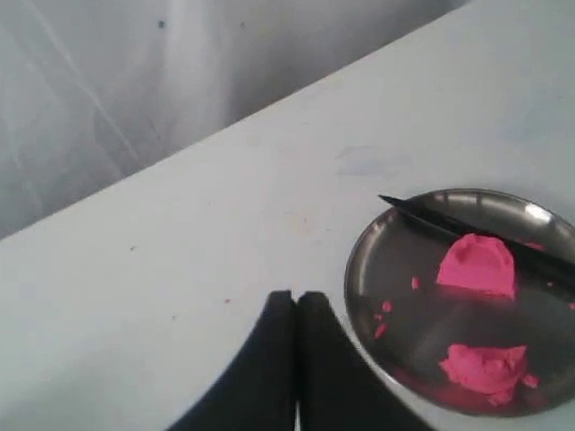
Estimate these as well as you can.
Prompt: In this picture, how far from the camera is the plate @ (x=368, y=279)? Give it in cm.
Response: 57.7 cm

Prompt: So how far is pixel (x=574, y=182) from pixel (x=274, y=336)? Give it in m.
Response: 0.624 m

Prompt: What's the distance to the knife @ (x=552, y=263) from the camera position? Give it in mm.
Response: 536 mm

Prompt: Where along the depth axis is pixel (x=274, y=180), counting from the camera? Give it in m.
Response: 0.703 m

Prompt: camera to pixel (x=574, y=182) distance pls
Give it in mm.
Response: 616 mm

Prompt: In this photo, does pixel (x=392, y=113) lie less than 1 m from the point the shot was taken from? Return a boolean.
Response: True

